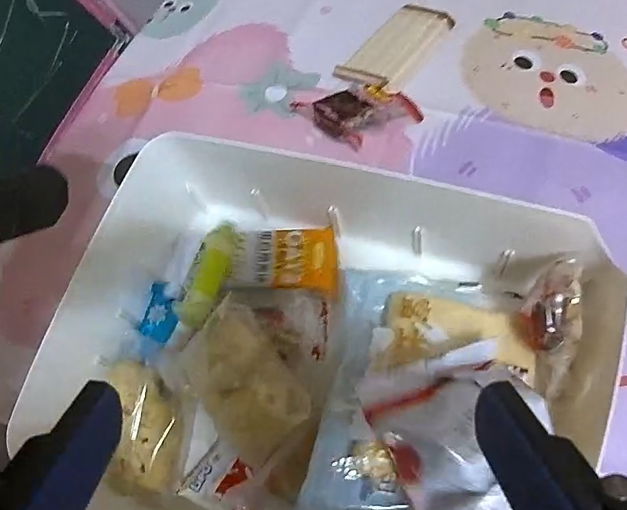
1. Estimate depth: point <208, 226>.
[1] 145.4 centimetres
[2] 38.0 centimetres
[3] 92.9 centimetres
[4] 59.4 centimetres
2
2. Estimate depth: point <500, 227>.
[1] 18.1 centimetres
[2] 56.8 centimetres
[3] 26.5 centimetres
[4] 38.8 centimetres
3
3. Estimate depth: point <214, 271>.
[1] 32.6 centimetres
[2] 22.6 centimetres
1
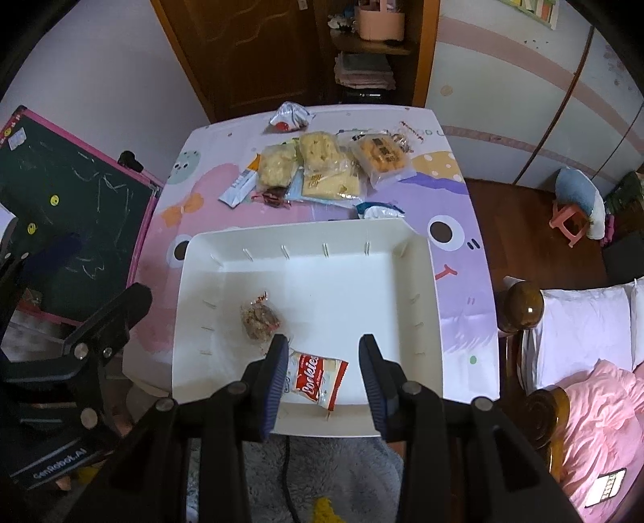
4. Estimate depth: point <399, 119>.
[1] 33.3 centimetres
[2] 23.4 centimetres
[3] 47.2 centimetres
3
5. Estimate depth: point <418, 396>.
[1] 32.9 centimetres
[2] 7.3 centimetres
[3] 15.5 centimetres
2
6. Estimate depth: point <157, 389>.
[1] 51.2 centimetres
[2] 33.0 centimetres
2
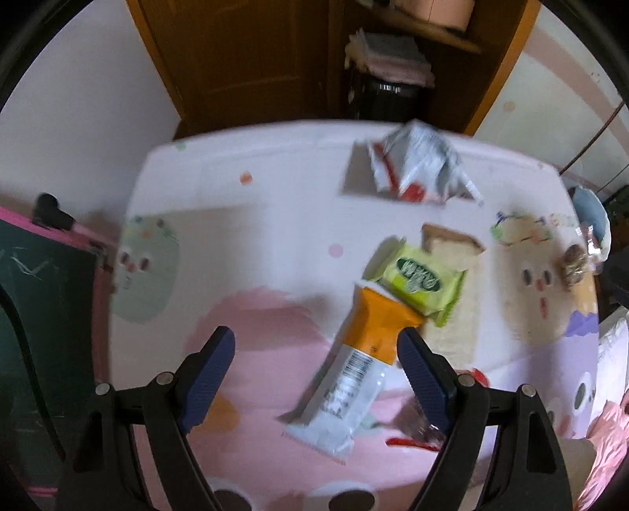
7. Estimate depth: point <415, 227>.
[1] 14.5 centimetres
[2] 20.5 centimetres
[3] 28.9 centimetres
2
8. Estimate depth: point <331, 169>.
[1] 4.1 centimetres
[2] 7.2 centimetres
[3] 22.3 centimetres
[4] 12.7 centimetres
3
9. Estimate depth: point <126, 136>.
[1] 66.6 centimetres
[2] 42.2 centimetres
1
